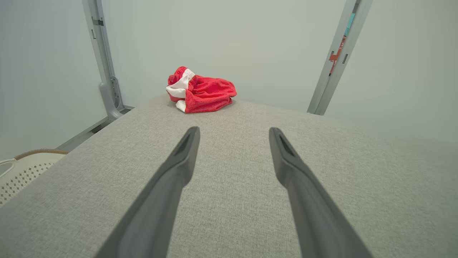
Please work out how wide the red garment is. In meters, please. Round it. Digits only. -> 0.15
Find the depth of the red garment. In meters, please. Round it. Digits only. -> 0.41
